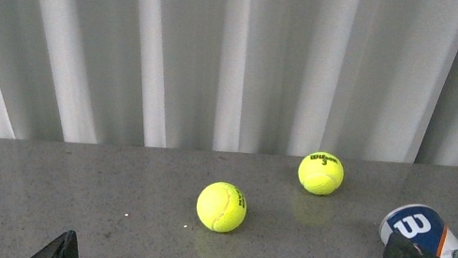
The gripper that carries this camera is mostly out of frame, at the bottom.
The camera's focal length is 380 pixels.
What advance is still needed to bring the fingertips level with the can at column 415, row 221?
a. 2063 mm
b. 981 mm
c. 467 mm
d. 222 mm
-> d
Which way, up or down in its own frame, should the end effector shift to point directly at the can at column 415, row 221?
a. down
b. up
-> a
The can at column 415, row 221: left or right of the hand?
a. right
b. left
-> a
